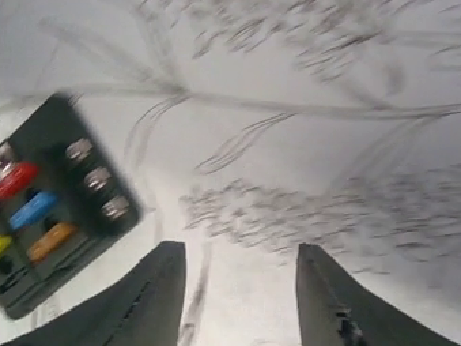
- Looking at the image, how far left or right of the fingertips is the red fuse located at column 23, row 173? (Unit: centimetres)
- Close to 8.6 cm to the left.
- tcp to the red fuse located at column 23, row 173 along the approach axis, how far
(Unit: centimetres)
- That'd be 6.3 cm.
